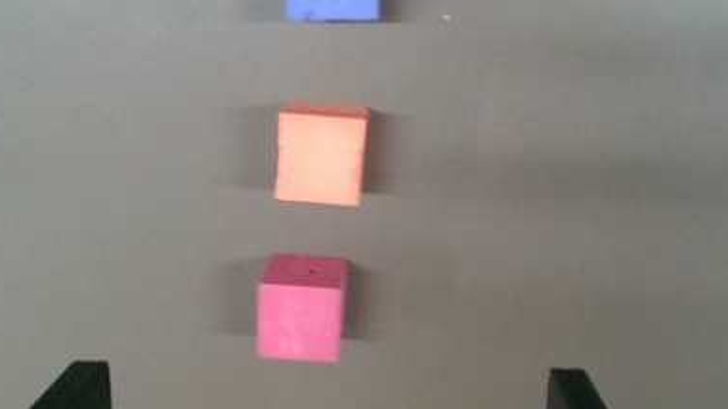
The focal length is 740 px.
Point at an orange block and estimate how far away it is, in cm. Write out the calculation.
Pixel: (321, 136)
Edges: (279, 150), (364, 156)
Span in pixels = √((364 - 279)² + (156 - 150)²) = 85 px
Actual span ≈ 6.0 cm
Depth = focal length × actual span / span in pixels = 740 × 6.0 / 85 = 52.2 cm
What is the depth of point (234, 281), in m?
0.60
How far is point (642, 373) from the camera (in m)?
0.61
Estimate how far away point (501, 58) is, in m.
0.56
